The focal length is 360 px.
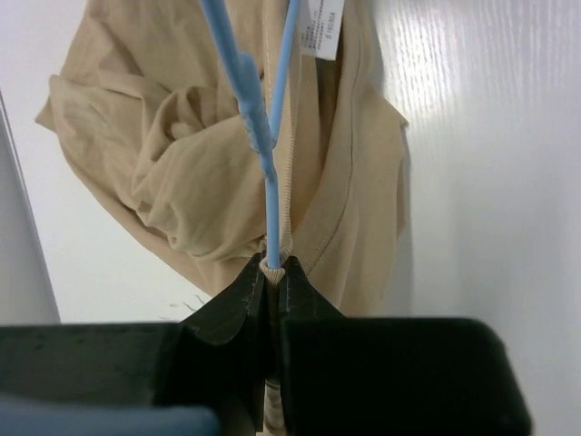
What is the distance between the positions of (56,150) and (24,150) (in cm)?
5.7

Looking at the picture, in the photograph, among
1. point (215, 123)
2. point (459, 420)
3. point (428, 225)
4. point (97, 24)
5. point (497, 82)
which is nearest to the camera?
point (459, 420)

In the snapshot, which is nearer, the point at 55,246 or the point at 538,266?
the point at 538,266

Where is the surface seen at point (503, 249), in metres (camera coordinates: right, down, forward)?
(0.135, 0.020, 0.228)

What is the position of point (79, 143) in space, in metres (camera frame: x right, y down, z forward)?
(-0.209, -0.073, 0.343)

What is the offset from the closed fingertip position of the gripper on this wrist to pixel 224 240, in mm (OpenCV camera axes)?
(-40, -4, 94)

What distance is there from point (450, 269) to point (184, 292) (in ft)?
0.793

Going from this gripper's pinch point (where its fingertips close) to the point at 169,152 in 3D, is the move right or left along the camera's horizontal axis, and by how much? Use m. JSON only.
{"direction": "left", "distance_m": 0.073}

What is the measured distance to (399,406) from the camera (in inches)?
1.18

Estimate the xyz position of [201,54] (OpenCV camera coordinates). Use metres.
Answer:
(-0.075, -0.134, 0.288)

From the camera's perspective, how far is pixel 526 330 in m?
0.231

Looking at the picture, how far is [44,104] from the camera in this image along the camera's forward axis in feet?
1.233

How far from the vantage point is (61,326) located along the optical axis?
3.5cm

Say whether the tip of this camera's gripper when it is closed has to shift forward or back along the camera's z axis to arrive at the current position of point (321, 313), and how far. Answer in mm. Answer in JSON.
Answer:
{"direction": "back", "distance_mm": 66}

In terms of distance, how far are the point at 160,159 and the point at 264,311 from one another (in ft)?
0.543

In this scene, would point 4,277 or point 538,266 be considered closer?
point 538,266

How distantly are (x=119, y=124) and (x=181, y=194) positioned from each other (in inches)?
4.98

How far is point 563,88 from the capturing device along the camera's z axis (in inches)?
7.87

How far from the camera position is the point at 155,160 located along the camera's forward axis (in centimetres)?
24.8

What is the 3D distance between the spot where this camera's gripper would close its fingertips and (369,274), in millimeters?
115

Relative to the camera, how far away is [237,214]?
0.233 metres

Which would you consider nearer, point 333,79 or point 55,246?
point 333,79

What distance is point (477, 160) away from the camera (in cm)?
22.4

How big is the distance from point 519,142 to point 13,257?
1.770 ft

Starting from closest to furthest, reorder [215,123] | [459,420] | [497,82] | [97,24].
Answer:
[459,420], [497,82], [215,123], [97,24]

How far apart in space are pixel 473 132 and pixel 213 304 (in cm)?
20.2

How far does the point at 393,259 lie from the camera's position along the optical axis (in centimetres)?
24.8
